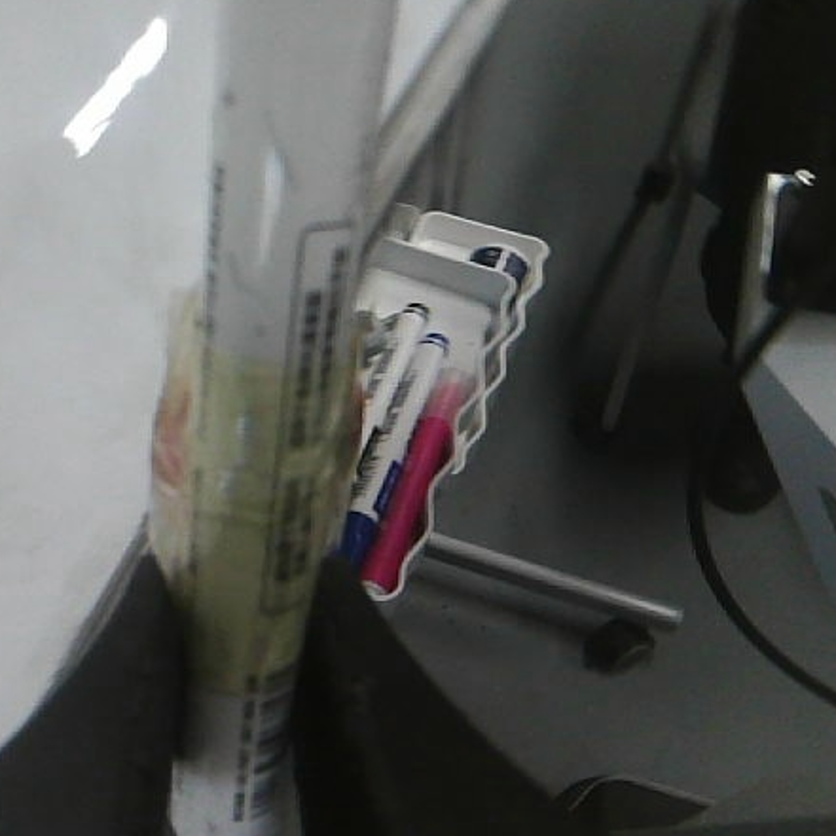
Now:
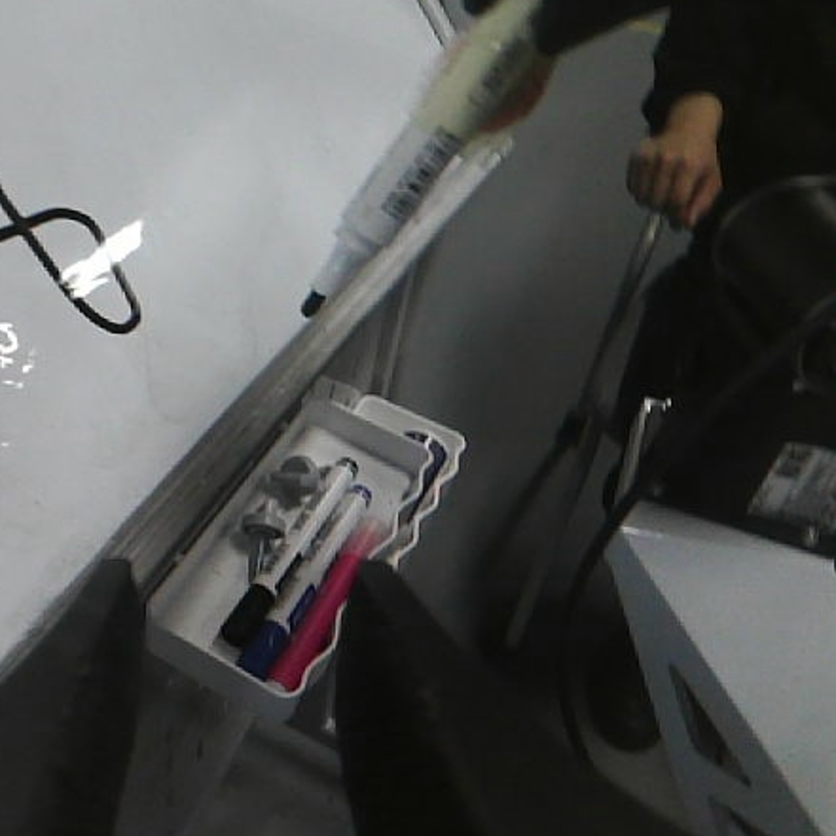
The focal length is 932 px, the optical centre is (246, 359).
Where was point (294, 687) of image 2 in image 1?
[393, 587]
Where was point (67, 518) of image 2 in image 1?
[81, 519]
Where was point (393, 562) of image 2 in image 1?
[480, 412]
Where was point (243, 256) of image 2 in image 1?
hidden
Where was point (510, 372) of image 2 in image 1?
[578, 129]
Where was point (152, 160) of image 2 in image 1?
[106, 10]
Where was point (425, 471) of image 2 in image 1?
[508, 302]
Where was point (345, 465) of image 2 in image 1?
[414, 311]
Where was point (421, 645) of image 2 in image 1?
on the gripper
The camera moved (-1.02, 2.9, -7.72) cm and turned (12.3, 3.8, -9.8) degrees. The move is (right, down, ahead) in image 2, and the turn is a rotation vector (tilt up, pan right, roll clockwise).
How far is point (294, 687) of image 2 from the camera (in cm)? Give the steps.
Match in image 1: (393, 587)
Lens distortion: small
With the camera's turn undone = (393, 587) rotated by (-12.3, -3.8, 9.8) degrees = (278, 830)
Shift in y = 830 − 687 = 143 px
Pixels from centre = 830 − 359 = 471 px
Depth = (focal length × move down − pixels from centre × move ahead) / shift = (932 × 2.9 − 471 × (-7.72)) / 143 = (2702.8 − (-3636.12)) / 143 = 6338.92 / 143 = 44.3 cm
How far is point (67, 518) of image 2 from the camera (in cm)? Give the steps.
Match in image 1: (81, 519)
Lens distortion: small
With the camera's turn undone = (81, 519) rotated by (-12.3, -3.8, 9.8) degrees = (-40, 700)
Shift in y = 700 − 518 = 182 px
Pixels from centre = 700 − 359 = 341 px
Depth = (focal length × move down − pixels from centre × move ahead) / shift = (932 × 2.9 − 341 × (-7.72)) / 182 = (2702.8 − (-2632.52)) / 182 = 5335.32 / 182 = 29.3 cm
